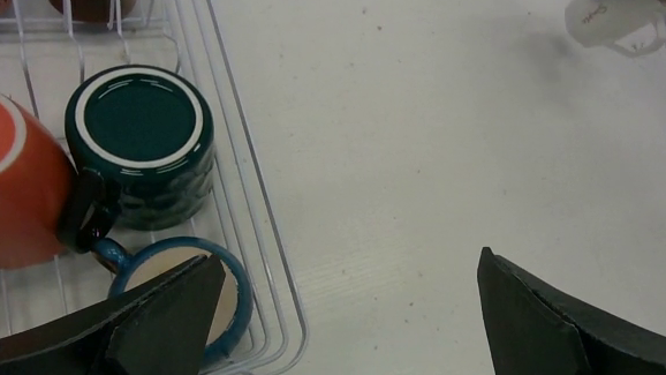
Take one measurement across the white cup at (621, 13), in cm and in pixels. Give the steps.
Physical span ≈ 10.4 cm
Edge pixels: (571, 0), (665, 26)
Span in the image = √((665 - 571)² + (26 - 0)²) = 98 px
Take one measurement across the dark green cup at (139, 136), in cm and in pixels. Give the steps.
Physical span ≈ 11.0 cm
Edge pixels: (133, 229), (144, 66)
Span in the image = √((144 - 133)² + (229 - 66)²) = 163 px
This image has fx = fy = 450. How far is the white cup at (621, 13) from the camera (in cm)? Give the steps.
Depth = focal length · physical span / span in the image = 450 · 10.4 / 98 = 47.8 cm
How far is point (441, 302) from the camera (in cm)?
40.0
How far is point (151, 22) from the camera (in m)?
0.413
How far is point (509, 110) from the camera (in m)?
0.526
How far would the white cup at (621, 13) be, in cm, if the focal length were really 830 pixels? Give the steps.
Depth = focal length · physical span / span in the image = 830 · 10.4 / 98 = 88.1 cm
